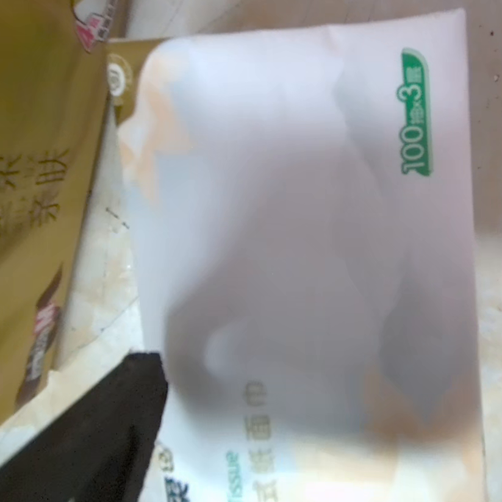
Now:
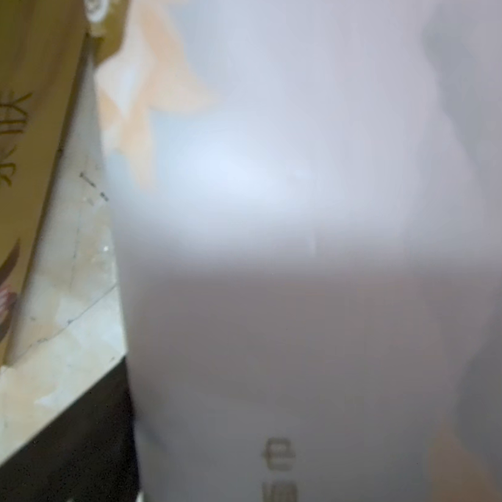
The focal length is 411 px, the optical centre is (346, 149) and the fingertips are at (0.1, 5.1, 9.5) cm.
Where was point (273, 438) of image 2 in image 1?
[250, 381]
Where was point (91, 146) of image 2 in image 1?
[114, 185]
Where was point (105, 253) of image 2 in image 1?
[128, 270]
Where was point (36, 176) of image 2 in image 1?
[73, 213]
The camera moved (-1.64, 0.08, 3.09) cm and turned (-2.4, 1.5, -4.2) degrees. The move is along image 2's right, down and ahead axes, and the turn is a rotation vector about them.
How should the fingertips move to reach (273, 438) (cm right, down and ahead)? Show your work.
In image 1: (250, 381)
Lens distortion: small
With the camera's turn undone = (250, 381) rotated by (2.4, -1.5, 4.2) degrees = (225, 352)
Disparity in y = 352 − 438 = -86 px
Pixels from centre = 352 − 149 = 203 px
Depth = (focal length × move down − pixels from centre × move ahead) / disparity = (411 × 0.08 − 203 × 3.09) / (-86) = (32.88 − 627.27) / (-86) = -594.39 / (-86) = 6.9 cm
Right of the camera ≈ -1.2 cm
Down from the camera ≈ 4.5 cm
From the fingertips = (right, down, depth) − fingertips = (-1.2, 4.5, 6.9) − (0.1, 5.1, 9.5) = (-1.3, -0.6, -2.6) cm
Would the fingertips close on that exact spot? maybe
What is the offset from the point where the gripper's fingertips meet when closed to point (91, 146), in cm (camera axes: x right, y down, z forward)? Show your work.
In image 1: (114, 185)
Lens distortion: small
With the camera's turn undone = (114, 185) rotated by (2.4, -1.5, 4.2) degrees = (99, 150)
Disparity in x = 99 − 91 = 8 px, too small to triangulate
Depth ≈ 12.6 cm
Right of the camera = (x − centre x) × depth / focal length = (91 − 346) × 12.6 / 411 = -7.8 cm
Down from the camera = (y − centre y) × depth / focal length = (146 − 149) × 12.6 / 411 = -0.1 cm
From the fingertips = (right, down, depth) − fingertips = (-7.8, -0.1, 12.6) − (0.1, 5.1, 9.5) = (-7.9, -5.2, 3.1) cm
Would the fingertips close on that exact spot? no
